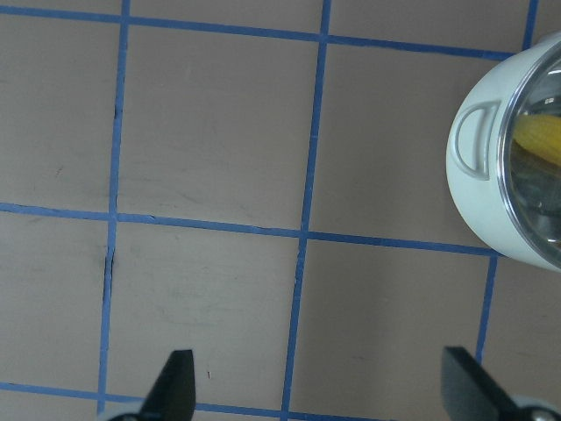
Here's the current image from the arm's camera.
Prompt: The spot at pixel (x=234, y=167) is how far from the camera?
Response: Looking through the camera, the spot at pixel (x=234, y=167) is about 19.7 in away.

Prompt: The spot at pixel (x=160, y=192) is how far from the camera?
Response: Looking through the camera, the spot at pixel (x=160, y=192) is about 19.8 in away.

Prompt: The spot at pixel (x=451, y=76) is how far from the camera?
Response: Looking through the camera, the spot at pixel (x=451, y=76) is about 19.2 in away.

Prompt: The spot at pixel (x=179, y=312) is how far from the camera?
Response: Looking through the camera, the spot at pixel (x=179, y=312) is about 20.3 in away.

Prompt: The spot at pixel (x=541, y=278) is how far from the camera?
Response: Looking through the camera, the spot at pixel (x=541, y=278) is about 20.0 in away.

Prompt: The spot at pixel (x=445, y=401) is how far from the camera?
Response: Looking through the camera, the spot at pixel (x=445, y=401) is about 5.7 in away.

Prompt: Please give distance of the spot at pixel (x=160, y=192) from the spot at pixel (x=234, y=167).
Response: The spot at pixel (x=160, y=192) and the spot at pixel (x=234, y=167) sit about 3.8 in from each other.

